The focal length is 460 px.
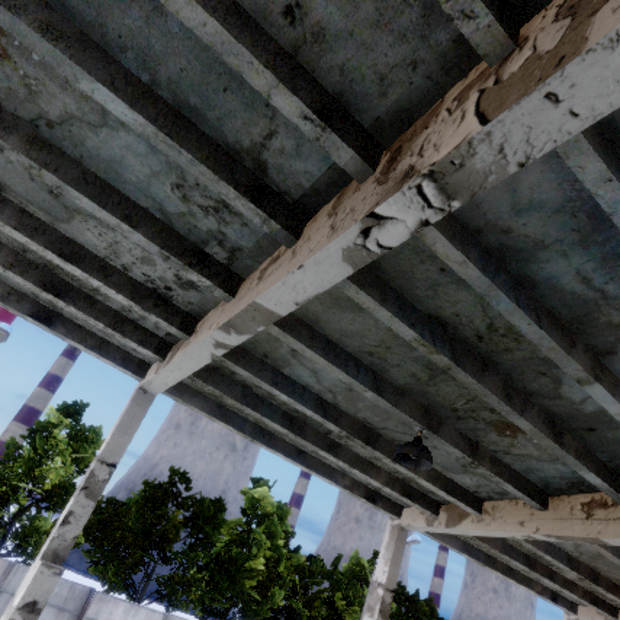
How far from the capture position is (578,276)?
3939mm

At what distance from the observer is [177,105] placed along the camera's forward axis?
3914 mm

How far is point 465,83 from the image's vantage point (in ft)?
9.81

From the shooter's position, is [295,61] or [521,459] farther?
[521,459]

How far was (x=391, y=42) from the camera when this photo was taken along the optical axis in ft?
10.2

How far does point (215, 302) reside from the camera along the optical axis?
580 centimetres

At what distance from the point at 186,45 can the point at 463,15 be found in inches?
75.5

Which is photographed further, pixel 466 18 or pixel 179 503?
pixel 179 503

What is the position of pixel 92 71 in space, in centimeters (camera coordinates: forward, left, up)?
(363, 155, 167)

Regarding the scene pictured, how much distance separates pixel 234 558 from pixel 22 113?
22.1m

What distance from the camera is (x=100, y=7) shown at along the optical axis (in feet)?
11.6

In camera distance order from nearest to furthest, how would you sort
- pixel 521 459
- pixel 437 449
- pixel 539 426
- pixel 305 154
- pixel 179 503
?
1. pixel 305 154
2. pixel 539 426
3. pixel 521 459
4. pixel 437 449
5. pixel 179 503

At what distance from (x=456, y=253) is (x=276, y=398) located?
4360 millimetres

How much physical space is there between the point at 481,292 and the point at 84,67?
11.4 feet

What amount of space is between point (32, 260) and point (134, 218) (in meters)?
2.40

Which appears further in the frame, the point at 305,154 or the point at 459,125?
the point at 305,154

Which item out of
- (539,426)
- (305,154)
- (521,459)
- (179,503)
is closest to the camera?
(305,154)

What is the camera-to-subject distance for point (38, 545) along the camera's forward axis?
1860cm

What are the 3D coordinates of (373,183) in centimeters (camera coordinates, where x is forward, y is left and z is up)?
(335, -45, 85)

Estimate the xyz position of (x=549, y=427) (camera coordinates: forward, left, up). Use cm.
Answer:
(547, -295, -146)

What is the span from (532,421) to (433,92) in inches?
153

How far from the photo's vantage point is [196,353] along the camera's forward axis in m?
5.68

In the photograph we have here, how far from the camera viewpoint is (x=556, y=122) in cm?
224
